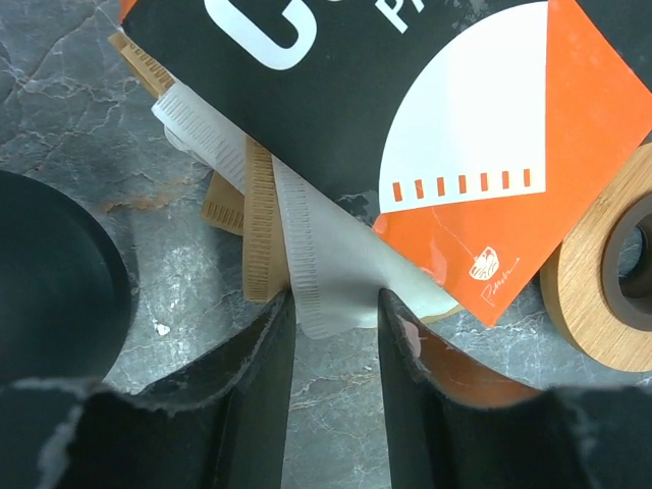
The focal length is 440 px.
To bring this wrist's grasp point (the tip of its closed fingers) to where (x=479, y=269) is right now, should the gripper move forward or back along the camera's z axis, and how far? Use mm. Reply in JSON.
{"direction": "back", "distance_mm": 18}

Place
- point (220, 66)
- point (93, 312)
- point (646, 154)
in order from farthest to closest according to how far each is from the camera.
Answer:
1. point (646, 154)
2. point (93, 312)
3. point (220, 66)

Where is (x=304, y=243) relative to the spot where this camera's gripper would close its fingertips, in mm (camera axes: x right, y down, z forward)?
(-10, -19, -18)

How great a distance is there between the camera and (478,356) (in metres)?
0.20

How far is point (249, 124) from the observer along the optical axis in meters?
0.11

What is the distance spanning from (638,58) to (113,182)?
17.2cm

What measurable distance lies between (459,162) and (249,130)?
59 mm

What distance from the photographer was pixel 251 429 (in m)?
0.07

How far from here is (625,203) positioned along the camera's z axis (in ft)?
0.56

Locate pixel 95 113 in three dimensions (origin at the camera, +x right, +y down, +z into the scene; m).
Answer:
(-0.078, -0.045, 0.152)

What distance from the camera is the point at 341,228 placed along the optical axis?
5.08 inches

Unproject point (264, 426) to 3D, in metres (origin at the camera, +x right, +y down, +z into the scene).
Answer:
(-0.012, 0.034, 0.083)

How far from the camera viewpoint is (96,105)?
152 mm

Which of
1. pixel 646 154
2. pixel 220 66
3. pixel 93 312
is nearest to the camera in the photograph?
pixel 220 66

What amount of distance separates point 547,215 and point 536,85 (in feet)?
0.13

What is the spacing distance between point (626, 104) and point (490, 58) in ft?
0.15

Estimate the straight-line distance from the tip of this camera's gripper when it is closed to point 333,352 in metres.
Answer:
0.04

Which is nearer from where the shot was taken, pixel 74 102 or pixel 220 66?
pixel 220 66

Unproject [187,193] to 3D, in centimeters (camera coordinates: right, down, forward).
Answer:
(-5.0, -1.9, 16.2)

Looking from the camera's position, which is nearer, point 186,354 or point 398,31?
point 398,31

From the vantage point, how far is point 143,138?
0.512ft

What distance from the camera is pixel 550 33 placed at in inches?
4.69

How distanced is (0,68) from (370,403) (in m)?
0.18

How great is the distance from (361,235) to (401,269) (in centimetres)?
2.0

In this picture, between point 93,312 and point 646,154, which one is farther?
point 646,154

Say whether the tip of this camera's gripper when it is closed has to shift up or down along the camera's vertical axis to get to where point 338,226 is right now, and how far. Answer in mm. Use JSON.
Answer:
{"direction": "up", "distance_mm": 24}

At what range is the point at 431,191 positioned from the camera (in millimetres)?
123
